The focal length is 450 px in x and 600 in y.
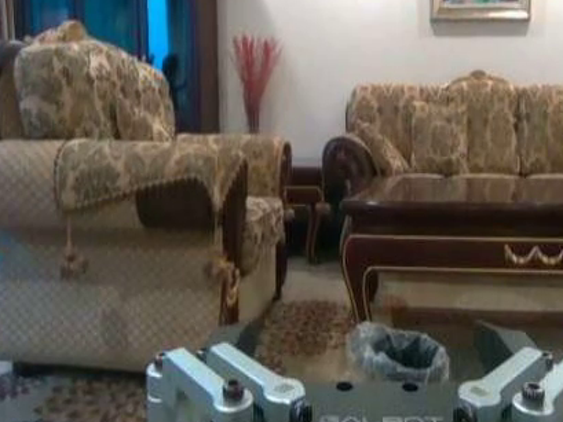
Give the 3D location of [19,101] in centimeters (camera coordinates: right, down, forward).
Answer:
(-93.4, -30.3, 173.9)

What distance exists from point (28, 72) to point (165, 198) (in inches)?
26.46

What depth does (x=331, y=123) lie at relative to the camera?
145.08 inches

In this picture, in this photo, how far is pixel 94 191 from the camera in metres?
1.542

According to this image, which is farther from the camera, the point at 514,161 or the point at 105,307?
the point at 514,161

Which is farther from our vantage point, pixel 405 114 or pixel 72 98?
pixel 405 114

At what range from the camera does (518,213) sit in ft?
5.022

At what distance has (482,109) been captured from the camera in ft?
10.299

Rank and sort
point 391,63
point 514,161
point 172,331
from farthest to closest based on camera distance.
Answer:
point 391,63 > point 514,161 > point 172,331

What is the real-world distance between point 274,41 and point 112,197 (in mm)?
2485

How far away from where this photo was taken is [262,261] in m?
2.084

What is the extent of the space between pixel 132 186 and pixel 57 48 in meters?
0.592

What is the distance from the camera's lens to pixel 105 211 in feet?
5.113

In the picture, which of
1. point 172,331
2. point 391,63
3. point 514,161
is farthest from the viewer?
point 391,63

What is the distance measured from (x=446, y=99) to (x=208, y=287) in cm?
232.3

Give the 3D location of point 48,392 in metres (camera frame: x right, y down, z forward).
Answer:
(-0.820, 0.485, 1.745)

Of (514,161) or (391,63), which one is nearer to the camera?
(514,161)

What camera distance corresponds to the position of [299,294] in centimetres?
251.2

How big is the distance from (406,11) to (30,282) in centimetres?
292.5

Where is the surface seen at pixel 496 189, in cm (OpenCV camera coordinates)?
(95.2, -7.3, 185.8)

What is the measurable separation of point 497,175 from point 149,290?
7.985 ft

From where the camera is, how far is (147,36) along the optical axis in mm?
3594

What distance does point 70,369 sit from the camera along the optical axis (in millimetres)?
1894
